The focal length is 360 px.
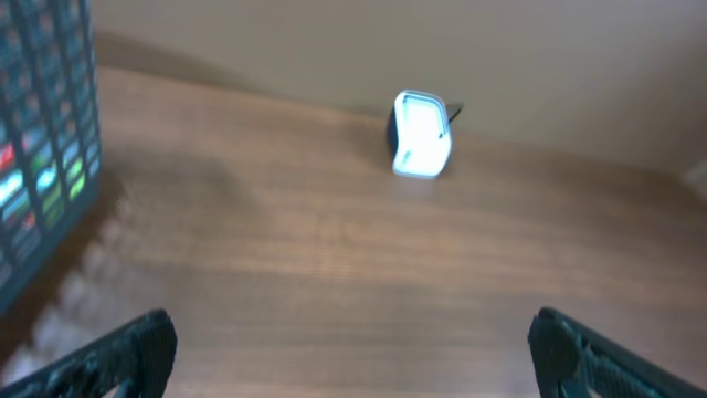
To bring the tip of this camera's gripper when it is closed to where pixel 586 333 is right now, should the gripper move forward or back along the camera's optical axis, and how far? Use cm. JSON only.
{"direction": "back", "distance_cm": 1.9}

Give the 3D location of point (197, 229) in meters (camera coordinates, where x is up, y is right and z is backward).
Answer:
(-0.034, -0.183, -0.416)

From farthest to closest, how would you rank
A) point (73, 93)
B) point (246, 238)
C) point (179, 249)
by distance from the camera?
point (246, 238) > point (179, 249) > point (73, 93)

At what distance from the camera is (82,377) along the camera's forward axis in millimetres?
64

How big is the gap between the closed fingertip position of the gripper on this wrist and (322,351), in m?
0.285

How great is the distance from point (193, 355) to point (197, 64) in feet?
1.588

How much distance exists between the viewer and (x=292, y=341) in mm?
354

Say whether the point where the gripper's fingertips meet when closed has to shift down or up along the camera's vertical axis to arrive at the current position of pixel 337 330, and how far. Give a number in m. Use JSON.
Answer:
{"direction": "down", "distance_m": 0.102}

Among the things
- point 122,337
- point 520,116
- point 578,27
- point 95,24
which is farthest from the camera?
point 520,116

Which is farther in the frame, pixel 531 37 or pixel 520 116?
pixel 520 116

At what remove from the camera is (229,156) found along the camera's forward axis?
517 mm

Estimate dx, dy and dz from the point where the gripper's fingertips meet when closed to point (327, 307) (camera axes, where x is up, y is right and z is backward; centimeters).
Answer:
(-8.3, -2.8, -29.4)

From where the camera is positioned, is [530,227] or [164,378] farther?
[530,227]

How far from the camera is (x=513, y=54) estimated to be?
649 mm

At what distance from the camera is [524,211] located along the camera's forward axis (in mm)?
614

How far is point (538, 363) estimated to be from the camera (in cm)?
9.1

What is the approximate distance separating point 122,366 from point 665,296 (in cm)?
72.6

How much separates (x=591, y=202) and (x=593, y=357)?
0.749 meters

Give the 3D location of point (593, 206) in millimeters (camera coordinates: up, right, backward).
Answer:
(-11, 463, -688)

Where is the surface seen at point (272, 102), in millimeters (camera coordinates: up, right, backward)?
(176, -147, -644)

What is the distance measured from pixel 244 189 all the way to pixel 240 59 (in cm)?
26.5

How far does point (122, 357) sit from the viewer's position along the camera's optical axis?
7.4 centimetres

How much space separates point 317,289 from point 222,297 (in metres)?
0.101

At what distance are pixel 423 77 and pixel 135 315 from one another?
579 mm

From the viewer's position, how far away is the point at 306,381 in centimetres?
33.1

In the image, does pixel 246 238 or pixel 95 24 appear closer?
pixel 246 238

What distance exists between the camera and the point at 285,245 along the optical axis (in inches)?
17.05
